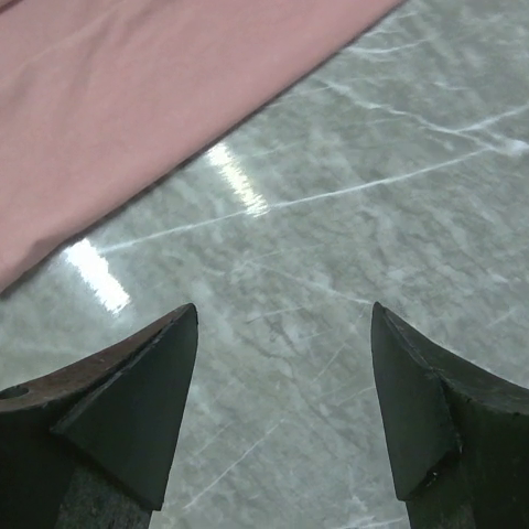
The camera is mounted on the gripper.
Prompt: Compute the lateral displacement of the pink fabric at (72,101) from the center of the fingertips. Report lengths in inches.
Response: Left 6.2 inches.

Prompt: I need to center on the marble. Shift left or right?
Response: Right.

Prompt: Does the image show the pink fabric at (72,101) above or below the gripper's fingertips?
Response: Above.

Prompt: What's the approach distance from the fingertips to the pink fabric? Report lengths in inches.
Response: 8.0 inches.

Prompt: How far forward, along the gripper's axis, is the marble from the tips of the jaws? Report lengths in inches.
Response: 7.0 inches.

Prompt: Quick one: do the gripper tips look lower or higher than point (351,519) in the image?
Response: Higher.

